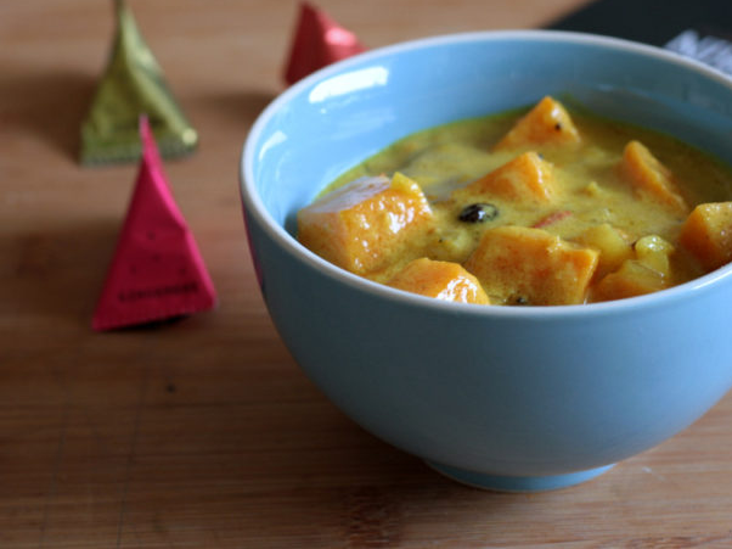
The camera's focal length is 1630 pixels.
* **the red foil tea bag @ (152, 255) depth estimate:** 47.0 cm
* **the light blue ceramic bowl @ (517, 353) depth estimate:** 34.8 cm
* **the sweet potato cube @ (362, 222) depth estimate:** 39.9 cm
* **the gold pyramid tea bag @ (131, 101) depth estimate:** 55.5 cm
* **the sweet potato curry @ (534, 211) depth estimate:** 41.5 cm
* **length estimate for the sweet potato cube @ (362, 222):** 3.3 cm
